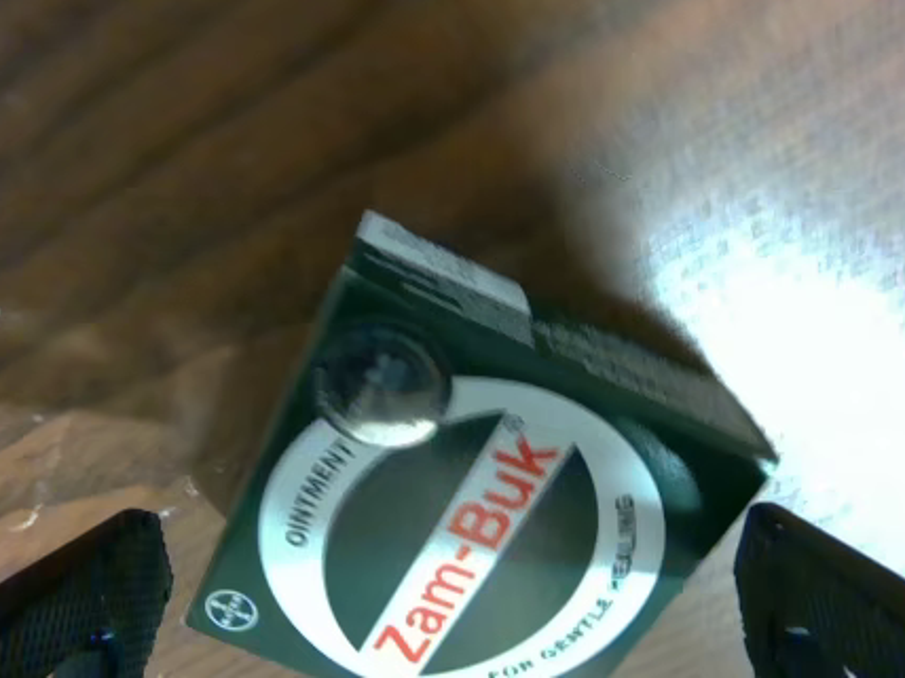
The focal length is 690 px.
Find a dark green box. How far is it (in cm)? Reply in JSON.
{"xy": [483, 552], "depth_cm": 9.5}
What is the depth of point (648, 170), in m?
0.099
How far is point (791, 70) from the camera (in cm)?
9.4
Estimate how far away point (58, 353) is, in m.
0.112
